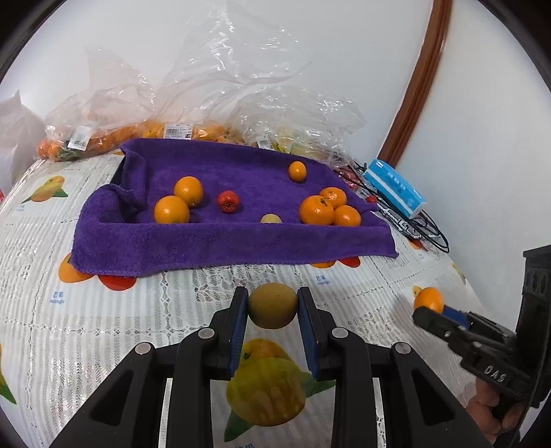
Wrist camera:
Q1. Camera-to-point at (381,128) range?
A1. Close to 58 cm.

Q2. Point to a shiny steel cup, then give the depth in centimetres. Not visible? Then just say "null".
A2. null

Q3. Give me the range from the camera to the red fruit at (228,201). Not visible? Then just say "null".
A3. About 22 cm from the camera.

Q4. Where in the image do you see a purple towel, and how far from the camera (in centimetres)? Not visible? Then just say "null".
A4. (220,241), 16 cm

Q5. Taking depth into account, what's the distance between the point at (345,129) and the point at (99,162)?
A5. Roughly 42 cm.

